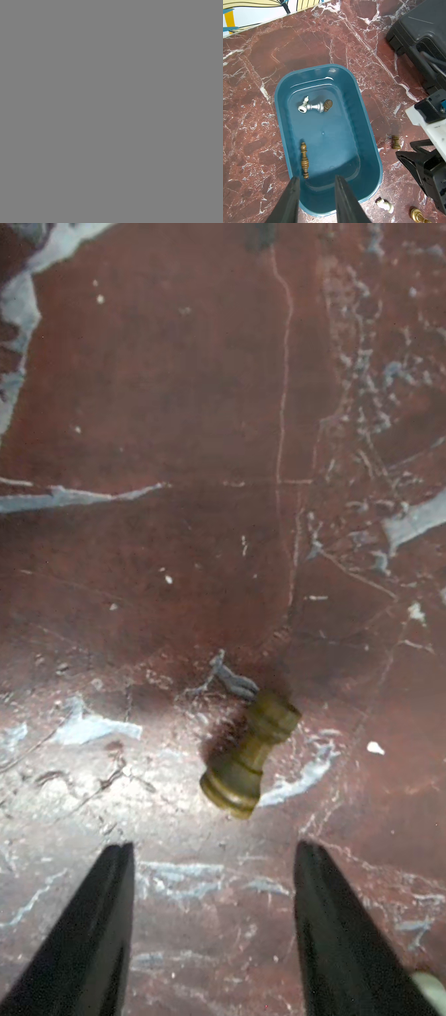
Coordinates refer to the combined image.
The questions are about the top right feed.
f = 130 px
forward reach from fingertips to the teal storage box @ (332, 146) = 16 centimetres
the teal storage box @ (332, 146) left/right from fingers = 3 centimetres to the right
